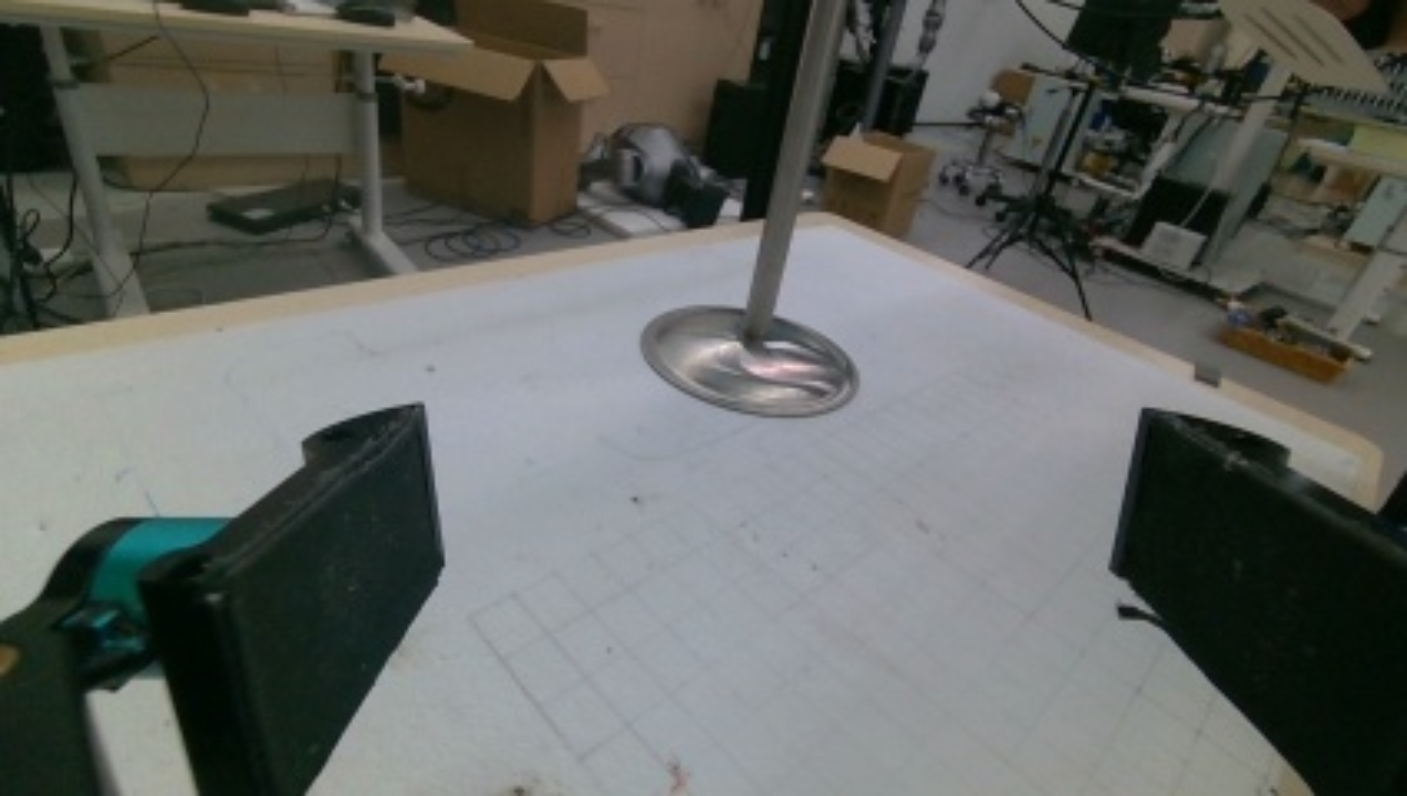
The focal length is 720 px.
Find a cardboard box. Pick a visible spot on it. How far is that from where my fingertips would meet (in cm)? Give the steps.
Where the fingertips would meet: at (765, 445), depth ≈ 11.4 cm
Cardboard box: at (489, 134), depth ≈ 228.2 cm
Forward = object depth - fingertip depth = 228.2 - 11.4 = 216.8 cm
Right of the fingertips ≈ -69.2 cm
Down from the fingertips ≈ -84.7 cm
Total distance = sqrt(forward^2 + right^2 + down^2) = sqrt(216.8^2 + (-69.2)^2 + (-84.7)^2) = 242.8 cm
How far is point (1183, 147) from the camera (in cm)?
341.0
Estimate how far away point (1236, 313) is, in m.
2.78
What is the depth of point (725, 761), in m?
0.24
